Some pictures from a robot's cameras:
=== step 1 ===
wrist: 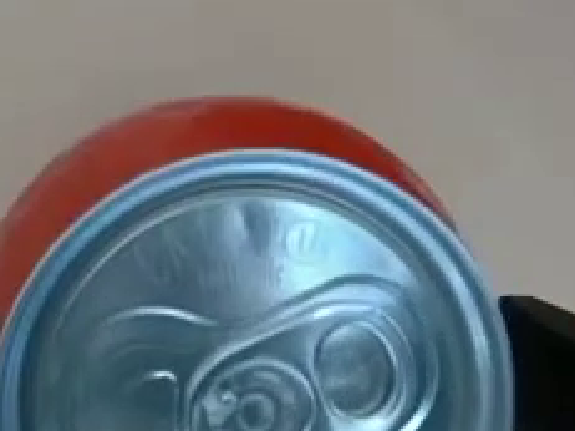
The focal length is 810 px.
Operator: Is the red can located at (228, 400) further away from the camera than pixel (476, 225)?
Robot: no
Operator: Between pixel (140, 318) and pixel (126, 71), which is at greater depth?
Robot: I'd go with pixel (126, 71).
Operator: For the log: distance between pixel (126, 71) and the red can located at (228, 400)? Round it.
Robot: My estimate is 4 inches.
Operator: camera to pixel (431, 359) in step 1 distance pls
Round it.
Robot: It's 4 inches away.
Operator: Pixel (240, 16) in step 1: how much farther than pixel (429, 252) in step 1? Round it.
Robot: 3 inches.
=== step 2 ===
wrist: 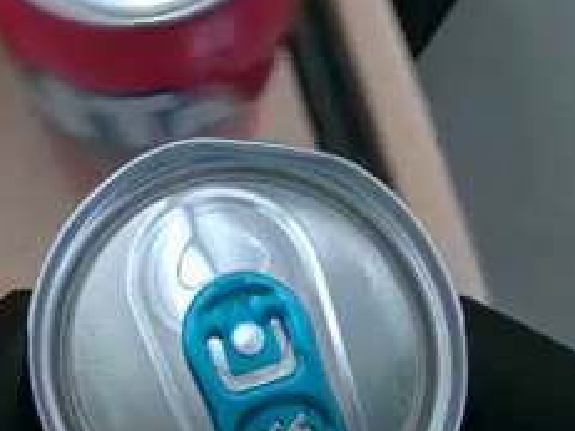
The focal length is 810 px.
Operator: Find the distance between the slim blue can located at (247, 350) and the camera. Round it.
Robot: 3 inches, roughly.
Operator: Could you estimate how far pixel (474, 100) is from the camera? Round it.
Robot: Its depth is about 47 inches.
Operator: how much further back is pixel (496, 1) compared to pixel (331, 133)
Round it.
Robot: My estimate is 38 inches.
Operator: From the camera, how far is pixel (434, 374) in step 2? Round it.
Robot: 4 inches from the camera.
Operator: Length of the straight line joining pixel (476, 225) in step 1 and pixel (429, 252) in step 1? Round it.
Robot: About 4 inches, straight-line.
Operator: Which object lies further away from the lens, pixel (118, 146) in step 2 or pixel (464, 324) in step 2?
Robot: Pixel (118, 146) in step 2 lies farther out.
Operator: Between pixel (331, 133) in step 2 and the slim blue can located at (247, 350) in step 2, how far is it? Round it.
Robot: I get 7 inches.
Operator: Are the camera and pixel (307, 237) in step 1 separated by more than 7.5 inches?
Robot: no
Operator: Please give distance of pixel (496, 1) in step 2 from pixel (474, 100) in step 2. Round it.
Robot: I'd say 7 inches.
